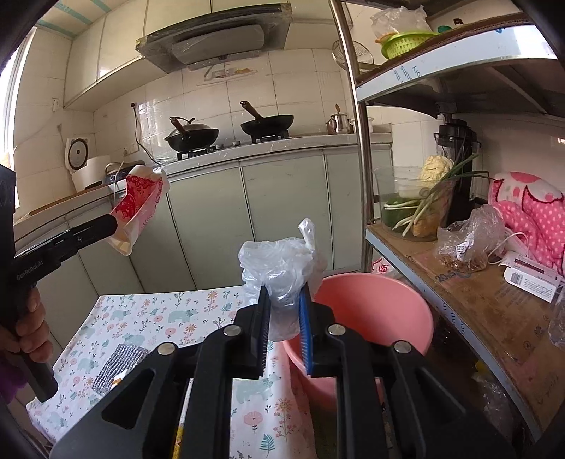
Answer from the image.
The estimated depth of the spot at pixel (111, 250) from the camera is 89.3 cm.
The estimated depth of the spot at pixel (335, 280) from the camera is 37.5 cm.
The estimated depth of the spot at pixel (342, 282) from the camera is 37.7 cm.
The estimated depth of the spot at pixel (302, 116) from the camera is 140.3 cm.
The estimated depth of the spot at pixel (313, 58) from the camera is 123.5 cm.
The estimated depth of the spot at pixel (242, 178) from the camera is 98.1 cm.
